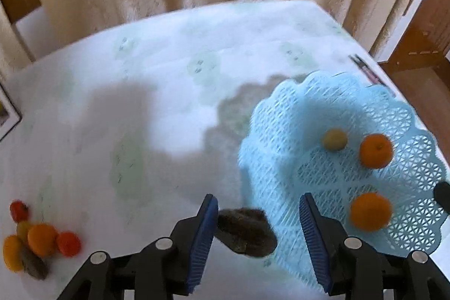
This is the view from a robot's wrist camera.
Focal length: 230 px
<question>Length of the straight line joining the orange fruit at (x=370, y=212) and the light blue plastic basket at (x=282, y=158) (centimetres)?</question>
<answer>approximately 10.0 cm</answer>
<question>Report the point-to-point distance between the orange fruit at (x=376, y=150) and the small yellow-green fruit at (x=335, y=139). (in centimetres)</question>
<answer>approximately 4.6 cm</answer>
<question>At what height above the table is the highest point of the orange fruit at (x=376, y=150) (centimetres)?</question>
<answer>approximately 3.8 cm</answer>
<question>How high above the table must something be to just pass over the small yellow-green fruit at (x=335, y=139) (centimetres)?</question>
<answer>approximately 2.4 cm</answer>
